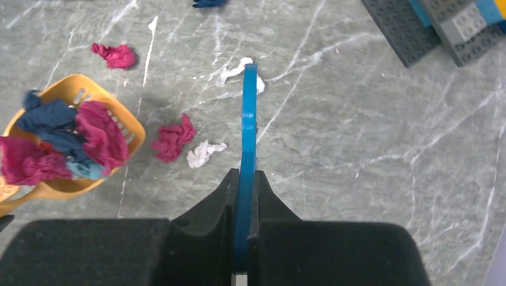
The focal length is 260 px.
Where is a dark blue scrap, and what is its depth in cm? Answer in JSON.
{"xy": [48, 119], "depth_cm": 24.0}
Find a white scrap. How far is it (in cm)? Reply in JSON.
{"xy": [197, 157], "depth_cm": 38.2}
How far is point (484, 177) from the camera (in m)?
0.40
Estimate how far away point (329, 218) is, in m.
0.40
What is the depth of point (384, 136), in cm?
38.9
